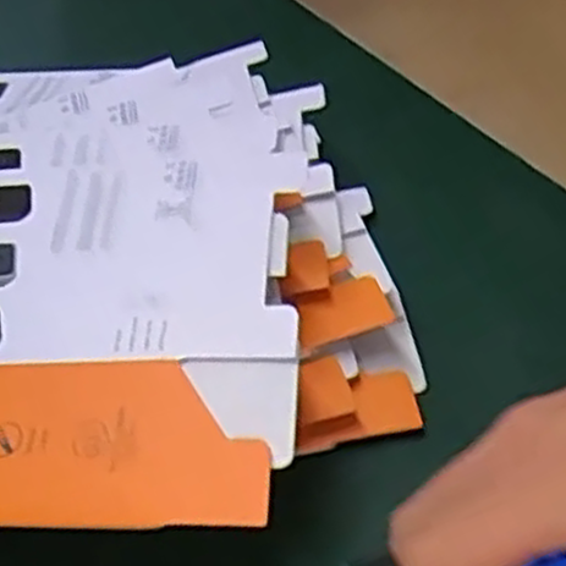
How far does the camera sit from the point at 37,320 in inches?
14.16

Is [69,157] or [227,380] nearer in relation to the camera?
[227,380]

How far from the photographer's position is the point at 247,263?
0.362m

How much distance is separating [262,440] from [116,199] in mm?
125

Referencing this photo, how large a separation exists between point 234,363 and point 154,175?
0.328ft

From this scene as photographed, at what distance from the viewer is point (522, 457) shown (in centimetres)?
27.0

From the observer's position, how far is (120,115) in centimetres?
43.8

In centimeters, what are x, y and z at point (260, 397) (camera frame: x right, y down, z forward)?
(-0.8, 4.0, 33.1)

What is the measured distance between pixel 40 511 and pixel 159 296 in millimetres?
88

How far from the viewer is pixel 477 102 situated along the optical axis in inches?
68.99

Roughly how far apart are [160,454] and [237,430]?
28mm

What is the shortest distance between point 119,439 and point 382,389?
11.5 cm

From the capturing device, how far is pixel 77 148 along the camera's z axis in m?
0.410

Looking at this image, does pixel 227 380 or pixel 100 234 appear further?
pixel 100 234

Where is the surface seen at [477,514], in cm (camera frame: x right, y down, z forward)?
(5.3, 6.3, 26.5)

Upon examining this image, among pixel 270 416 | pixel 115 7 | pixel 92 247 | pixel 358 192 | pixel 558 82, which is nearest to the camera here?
pixel 270 416

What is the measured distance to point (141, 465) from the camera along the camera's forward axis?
0.323 m

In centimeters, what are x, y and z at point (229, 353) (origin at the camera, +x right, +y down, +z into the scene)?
(-2.0, 2.6, 34.2)

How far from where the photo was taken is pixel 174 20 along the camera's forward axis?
1.266 m

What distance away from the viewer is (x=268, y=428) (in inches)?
12.82

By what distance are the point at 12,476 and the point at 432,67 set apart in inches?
61.52

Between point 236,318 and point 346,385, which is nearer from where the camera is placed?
point 236,318

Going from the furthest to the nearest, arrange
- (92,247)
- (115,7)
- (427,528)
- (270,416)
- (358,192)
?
(115,7) → (358,192) → (92,247) → (270,416) → (427,528)
